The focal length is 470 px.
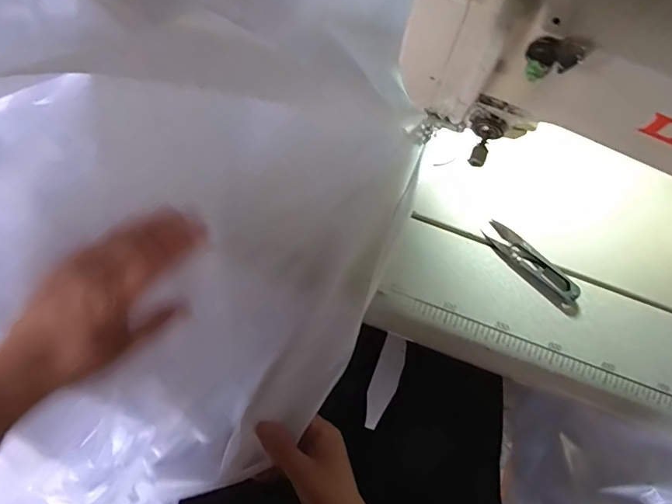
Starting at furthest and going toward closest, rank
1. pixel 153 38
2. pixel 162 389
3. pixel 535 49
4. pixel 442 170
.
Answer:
1. pixel 442 170
2. pixel 162 389
3. pixel 153 38
4. pixel 535 49

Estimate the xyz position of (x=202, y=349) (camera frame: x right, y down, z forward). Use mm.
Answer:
(-117, 86, 418)

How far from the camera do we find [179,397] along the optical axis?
415 mm

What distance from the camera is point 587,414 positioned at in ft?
2.233

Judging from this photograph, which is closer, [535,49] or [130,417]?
[535,49]

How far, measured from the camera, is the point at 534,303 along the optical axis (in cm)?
42.7

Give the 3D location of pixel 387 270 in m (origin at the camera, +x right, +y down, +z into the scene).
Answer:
(0.048, 0.017, 0.431)

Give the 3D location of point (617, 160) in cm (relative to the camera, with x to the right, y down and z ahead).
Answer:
(27.6, -9.0, 45.1)

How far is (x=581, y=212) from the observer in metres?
0.460

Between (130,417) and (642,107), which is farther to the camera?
(130,417)

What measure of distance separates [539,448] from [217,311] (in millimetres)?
591

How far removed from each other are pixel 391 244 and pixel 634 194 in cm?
24.4

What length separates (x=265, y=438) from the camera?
412 mm

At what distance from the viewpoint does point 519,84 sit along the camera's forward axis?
28.4cm

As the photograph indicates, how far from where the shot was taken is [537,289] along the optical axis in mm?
430

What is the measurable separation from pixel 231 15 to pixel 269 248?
0.608ft

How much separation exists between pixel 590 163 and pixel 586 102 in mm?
210

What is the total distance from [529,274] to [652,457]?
0.367 m

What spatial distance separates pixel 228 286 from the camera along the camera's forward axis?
41.7cm

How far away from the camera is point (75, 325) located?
0.320m

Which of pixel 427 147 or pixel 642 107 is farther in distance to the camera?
pixel 427 147

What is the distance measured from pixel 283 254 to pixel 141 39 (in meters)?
0.198

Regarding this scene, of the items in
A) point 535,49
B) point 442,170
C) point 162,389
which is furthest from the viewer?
point 442,170
